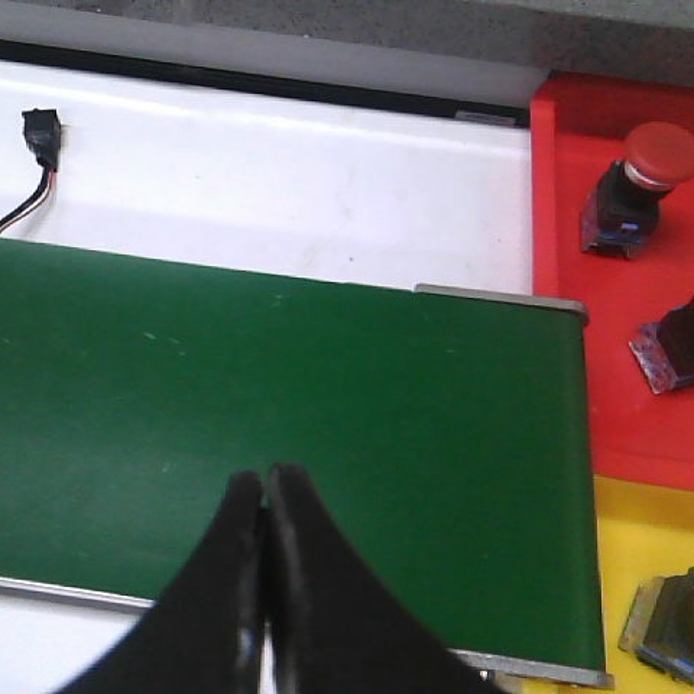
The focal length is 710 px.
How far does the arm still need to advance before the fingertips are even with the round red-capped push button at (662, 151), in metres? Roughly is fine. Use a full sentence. Projected onto the approach axis, the distance from the fingertips to the round red-capped push button at (662, 151) comes to 0.27 metres.
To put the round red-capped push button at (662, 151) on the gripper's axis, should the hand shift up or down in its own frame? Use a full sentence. For pointing at the round red-capped push button at (662, 151), the required vertical shift in gripper coordinates is up.
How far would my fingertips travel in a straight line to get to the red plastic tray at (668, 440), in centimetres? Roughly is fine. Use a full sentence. The straight-line distance between the gripper tips and the red plastic tray at (668, 440) is 32 centimetres.
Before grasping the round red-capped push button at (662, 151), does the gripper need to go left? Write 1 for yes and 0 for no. 0
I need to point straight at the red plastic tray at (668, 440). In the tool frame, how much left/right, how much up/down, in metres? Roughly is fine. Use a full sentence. In the end effector's frame, pointing the fingers straight at the red plastic tray at (668, 440) calls for a shift of 0.20 metres right and 0.11 metres down.
